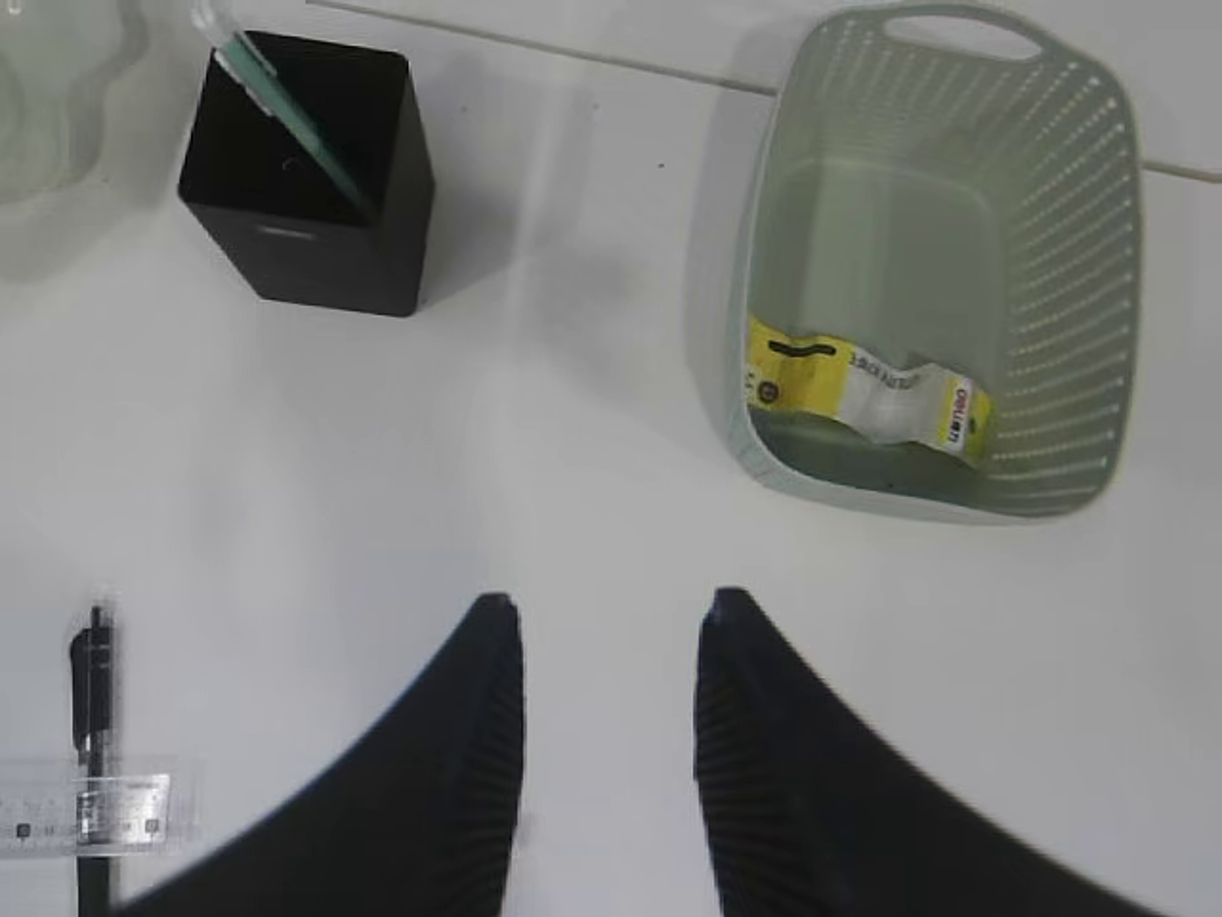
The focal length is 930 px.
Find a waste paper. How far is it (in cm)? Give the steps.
Location: (869, 388)
Edges: (854, 430), (874, 356)
Size in the image = sqrt((874 - 854)^2 + (430 - 356)^2) = 77 px
Actual size ≈ 3.6 cm
Distance from the camera = focal length * actual size / size in the image = 930 * 3.6 / 77 = 43.5 cm
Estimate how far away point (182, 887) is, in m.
0.062
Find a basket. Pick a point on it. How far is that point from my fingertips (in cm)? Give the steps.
Where the fingertips would meet: at (605, 619), depth ≈ 12.1 cm
Basket: at (1098, 289), depth ≈ 39.6 cm
Ahead = object depth - fingertip depth = 39.6 - 12.1 = 27.5 cm
Right of the fingertips ≈ 20.4 cm
Down from the fingertips ≈ -8.1 cm
Total distance = sqrt(ahead^2 + right^2 + down^2) = sqrt(27.5^2 + 20.4^2 + (-8.1)^2) = 35.2 cm
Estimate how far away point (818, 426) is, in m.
0.442
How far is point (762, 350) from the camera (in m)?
0.445
